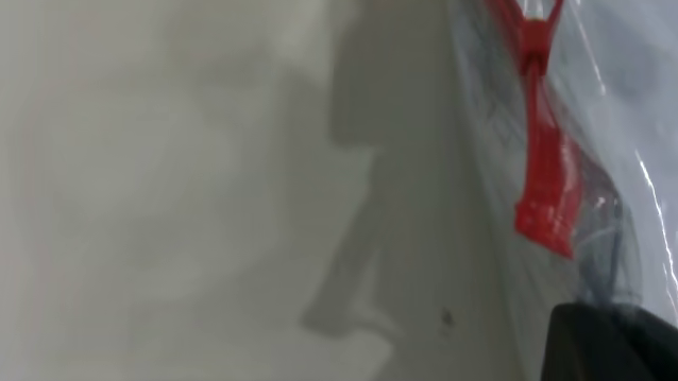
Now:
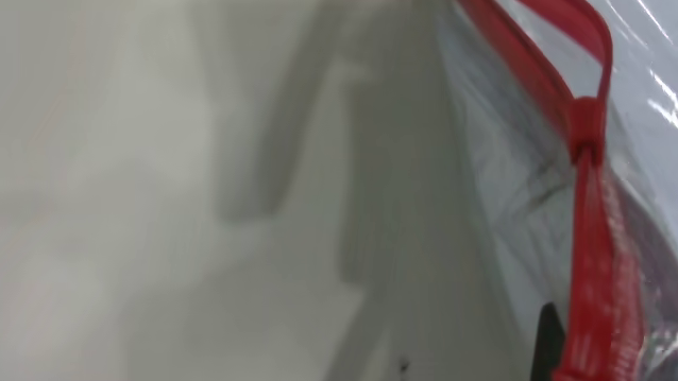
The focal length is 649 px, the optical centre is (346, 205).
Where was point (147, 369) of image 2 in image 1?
[194, 291]
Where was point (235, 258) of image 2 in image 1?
[292, 194]
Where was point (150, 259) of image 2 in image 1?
[207, 182]
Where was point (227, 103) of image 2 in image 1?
[299, 40]
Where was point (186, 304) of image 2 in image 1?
[239, 232]
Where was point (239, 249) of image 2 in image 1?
[297, 186]
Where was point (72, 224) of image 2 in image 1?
[133, 136]
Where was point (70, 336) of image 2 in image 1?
[120, 247]
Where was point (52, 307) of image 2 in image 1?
[105, 215]
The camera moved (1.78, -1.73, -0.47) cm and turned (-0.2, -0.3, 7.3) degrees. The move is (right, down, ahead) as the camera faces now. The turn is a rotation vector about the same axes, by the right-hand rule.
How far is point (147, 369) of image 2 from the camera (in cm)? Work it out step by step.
Match in image 1: (194, 291)
Lens distortion: small
Without the rotation = (194, 291) rotated by (0.2, 0.3, -7.3) degrees = (210, 307)
Parallax in x = 210 - 147 = 63 px
Pixels from centre = 210 - 346 = -136 px
Depth = (focal length * move right - pixels from centre * move ahead) / parallax = (649 * 1.78 - (-136) * (-0.47)) / 63 = (1155.22 - 63.92) / 63 = 1091.3 / 63 = 17.3 cm
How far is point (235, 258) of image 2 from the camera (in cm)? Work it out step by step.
Match in image 1: (292, 194)
Lens distortion: small
Without the rotation = (292, 194) rotated by (0.2, 0.3, -7.3) degrees = (294, 198)
Parallax in y = 198 - 258 = -60 px
Pixels from centre = 198 - 205 = -7 px
Depth = (focal length * move down - pixels from centre * move ahead) / parallax = (649 * (-1.73) - (-7) * (-0.47)) / (-60) = (-1122.77 - 3.29) / (-60) = -1126.06 / (-60) = 18.8 cm
